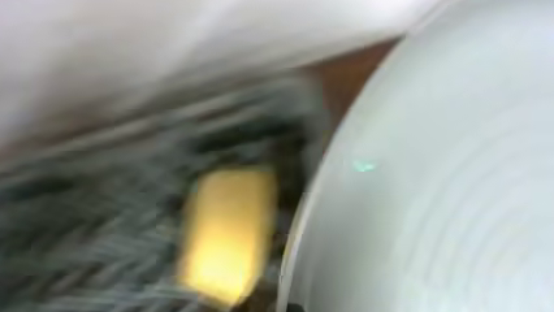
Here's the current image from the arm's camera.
Q1. How far does the camera sit from the yellow bowl at 226,235, in millimetres? Digits only.
A1. 329

Q2. How far is point 272,39 from me, looking through this camera, in millimetres? Digits only.
A2. 465

Q3. Relative to the camera, is point 125,311 nearer than point 238,186? Answer yes or no.
A3. no

Q4. How far apart are point 51,250 and the yellow bowl at 226,235 in real space, point to point, in millimetres? Digits only.
A4. 279

Q5. What's the distance from my viewpoint to point 42,287, in millimetres? Digits only.
A5. 475

Q6. So how far away from us is point 56,209 in this picture, in millimetres? Digits only.
A6. 509

Q7. Where along the depth axis is point 249,42, counting from the camera, in millimetres? Digits only.
A7. 465

Q8. Straight-line distance, point 56,209 to point 249,42, in millimetres? Digits only.
A8. 306

